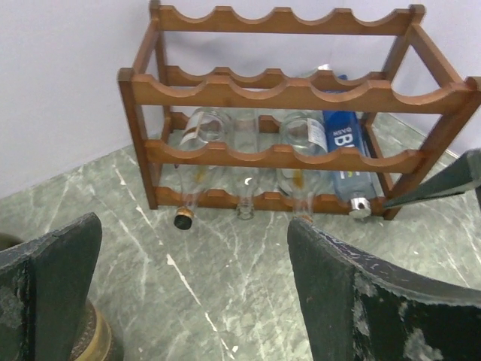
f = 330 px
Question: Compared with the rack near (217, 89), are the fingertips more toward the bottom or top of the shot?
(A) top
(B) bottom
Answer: (B) bottom

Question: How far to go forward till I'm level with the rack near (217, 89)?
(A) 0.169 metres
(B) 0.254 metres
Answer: (B) 0.254 metres

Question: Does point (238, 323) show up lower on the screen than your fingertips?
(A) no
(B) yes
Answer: (B) yes

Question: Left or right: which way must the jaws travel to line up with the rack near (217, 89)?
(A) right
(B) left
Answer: (A) right

